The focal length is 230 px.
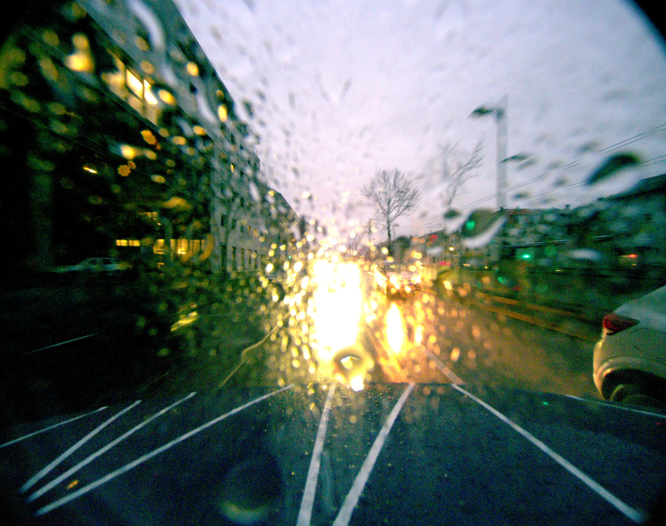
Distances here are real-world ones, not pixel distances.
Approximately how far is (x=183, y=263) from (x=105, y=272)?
1204 centimetres

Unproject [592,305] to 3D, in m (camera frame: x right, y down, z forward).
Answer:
(2.42, 0.38, 2.18)

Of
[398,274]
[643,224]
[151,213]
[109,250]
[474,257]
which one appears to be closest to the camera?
[398,274]

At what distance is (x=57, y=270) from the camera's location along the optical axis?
12087 mm

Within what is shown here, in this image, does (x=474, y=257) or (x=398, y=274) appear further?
(x=474, y=257)

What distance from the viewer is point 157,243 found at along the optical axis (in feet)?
85.6

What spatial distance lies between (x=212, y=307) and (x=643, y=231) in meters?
57.6

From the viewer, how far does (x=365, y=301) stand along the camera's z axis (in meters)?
9.69

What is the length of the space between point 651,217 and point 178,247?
63.8 m

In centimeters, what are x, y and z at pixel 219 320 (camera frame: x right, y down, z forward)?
(-333, 159, 675)

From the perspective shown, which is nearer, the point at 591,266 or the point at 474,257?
the point at 591,266

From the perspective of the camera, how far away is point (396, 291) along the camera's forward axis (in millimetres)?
11466

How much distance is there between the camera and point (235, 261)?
29550 mm

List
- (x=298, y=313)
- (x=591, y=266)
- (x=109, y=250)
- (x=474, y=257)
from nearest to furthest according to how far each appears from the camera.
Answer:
1. (x=298, y=313)
2. (x=591, y=266)
3. (x=109, y=250)
4. (x=474, y=257)

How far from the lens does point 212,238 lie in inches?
954

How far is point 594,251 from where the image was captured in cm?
1471

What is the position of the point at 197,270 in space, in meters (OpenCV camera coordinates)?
(-15.12, 0.58, 25.83)

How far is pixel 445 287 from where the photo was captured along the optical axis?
11.0m

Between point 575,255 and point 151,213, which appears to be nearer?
point 575,255

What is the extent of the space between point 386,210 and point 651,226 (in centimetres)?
4133

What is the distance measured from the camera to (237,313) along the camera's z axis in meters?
7.67

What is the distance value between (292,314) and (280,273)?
3980mm

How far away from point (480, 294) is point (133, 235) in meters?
32.8
